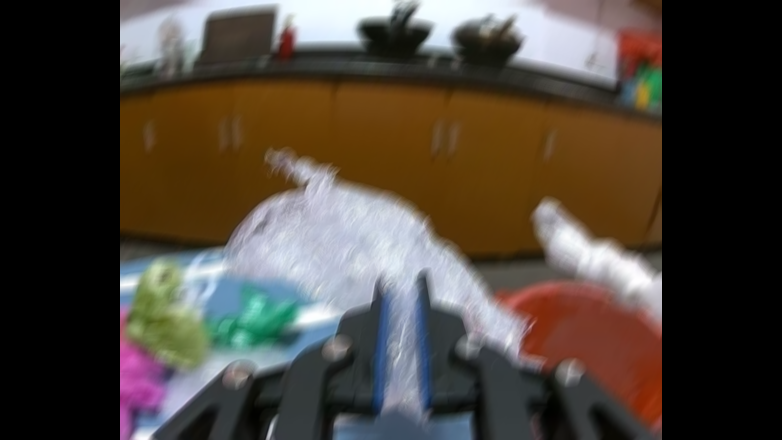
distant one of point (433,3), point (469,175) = point (433,3)
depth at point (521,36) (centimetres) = 139
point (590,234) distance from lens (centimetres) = 129
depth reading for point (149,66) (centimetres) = 133
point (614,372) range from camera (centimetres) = 38
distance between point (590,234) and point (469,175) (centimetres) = 69
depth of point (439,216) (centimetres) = 121
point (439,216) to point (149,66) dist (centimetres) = 182
